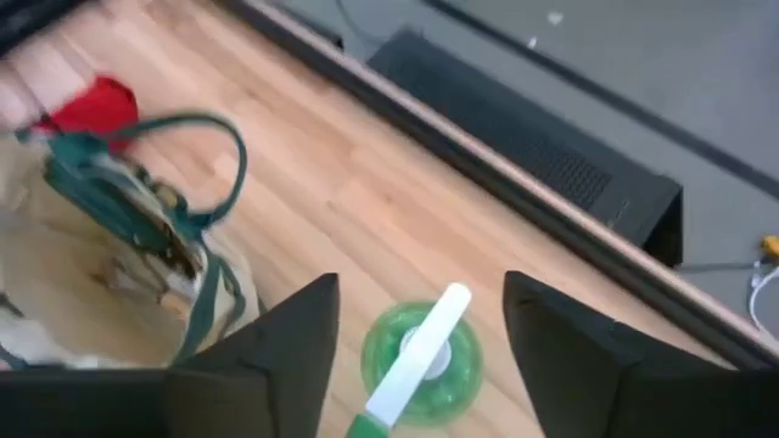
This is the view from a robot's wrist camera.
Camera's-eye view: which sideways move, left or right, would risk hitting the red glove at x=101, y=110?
Left.
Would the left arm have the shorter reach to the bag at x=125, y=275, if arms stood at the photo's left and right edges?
Yes.
